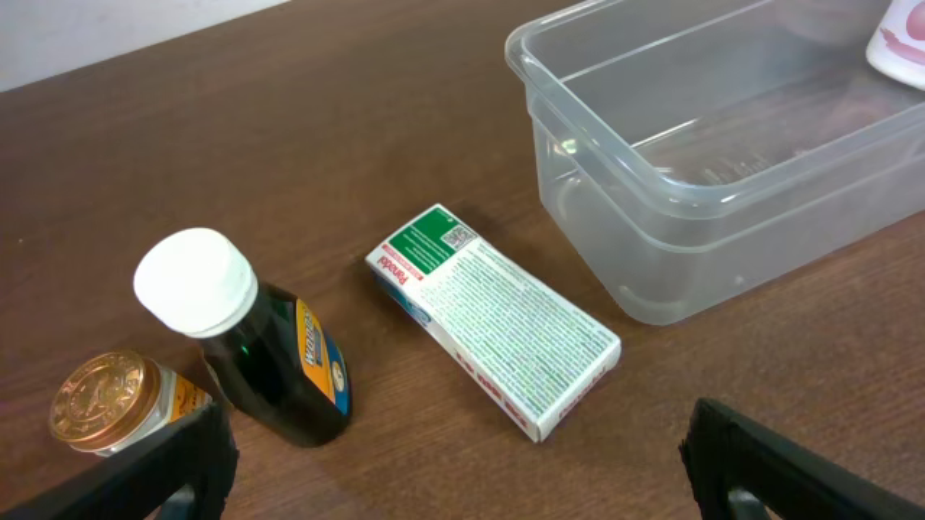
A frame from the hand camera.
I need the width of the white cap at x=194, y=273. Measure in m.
0.035 m wide.

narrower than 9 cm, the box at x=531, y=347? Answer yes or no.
yes

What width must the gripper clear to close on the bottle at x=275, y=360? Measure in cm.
Just about 4.1 cm.

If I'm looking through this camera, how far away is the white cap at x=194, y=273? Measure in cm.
Close to 13.8 cm.

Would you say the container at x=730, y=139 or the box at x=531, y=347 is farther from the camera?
The container is farther.

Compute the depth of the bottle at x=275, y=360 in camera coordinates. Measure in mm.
The depth is 164 mm.

